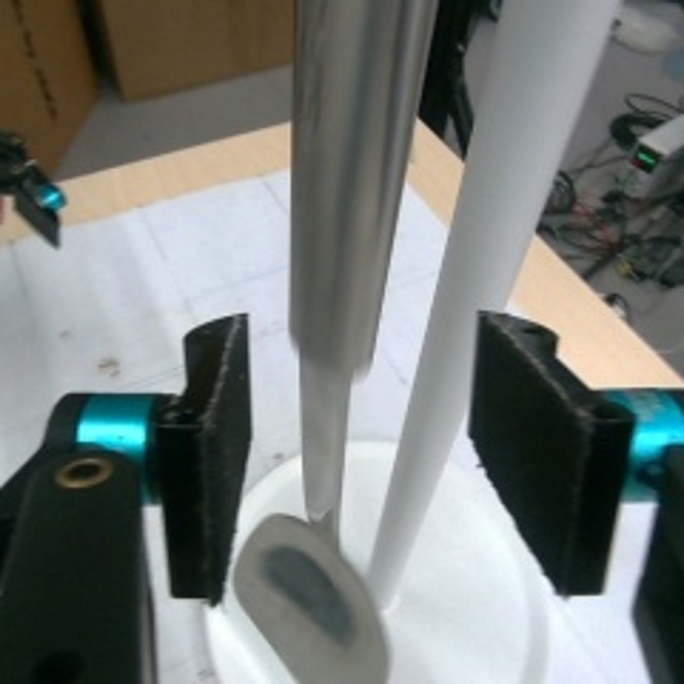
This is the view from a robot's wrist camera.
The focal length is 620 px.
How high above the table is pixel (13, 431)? 0.000 m
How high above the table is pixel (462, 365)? 0.258 m
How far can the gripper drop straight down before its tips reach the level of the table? 0.306 m
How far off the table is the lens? 0.398 m
